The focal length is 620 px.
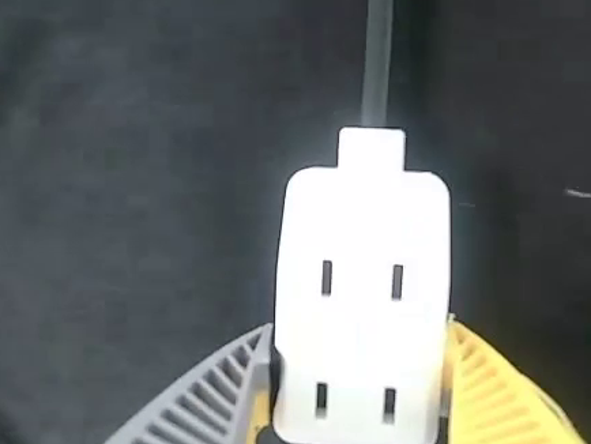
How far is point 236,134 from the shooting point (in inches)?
6.22

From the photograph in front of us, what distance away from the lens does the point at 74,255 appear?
0.550 ft

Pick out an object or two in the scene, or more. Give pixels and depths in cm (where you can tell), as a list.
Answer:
- white outlet socket (366, 259): 11.9 cm
- black cord (379, 27)

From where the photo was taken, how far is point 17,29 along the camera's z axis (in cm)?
16.7

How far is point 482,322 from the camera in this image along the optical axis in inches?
5.77

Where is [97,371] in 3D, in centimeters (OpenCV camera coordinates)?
(-5.3, 4.0, 16.8)

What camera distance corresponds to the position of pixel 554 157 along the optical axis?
0.466 ft

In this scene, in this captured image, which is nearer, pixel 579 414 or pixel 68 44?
pixel 579 414

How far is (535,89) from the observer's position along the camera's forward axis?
0.142 m

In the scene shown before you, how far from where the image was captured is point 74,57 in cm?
16.4

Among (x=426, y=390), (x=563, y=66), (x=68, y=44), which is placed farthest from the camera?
(x=68, y=44)

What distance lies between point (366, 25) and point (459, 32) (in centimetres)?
2.2

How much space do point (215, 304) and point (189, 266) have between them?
1.2 centimetres

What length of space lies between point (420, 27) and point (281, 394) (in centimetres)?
8.9

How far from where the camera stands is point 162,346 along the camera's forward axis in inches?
6.48

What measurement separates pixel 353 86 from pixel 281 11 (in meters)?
0.025

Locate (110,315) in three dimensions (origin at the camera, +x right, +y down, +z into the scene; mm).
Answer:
(-49, 25, 167)

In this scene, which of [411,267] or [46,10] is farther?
[46,10]
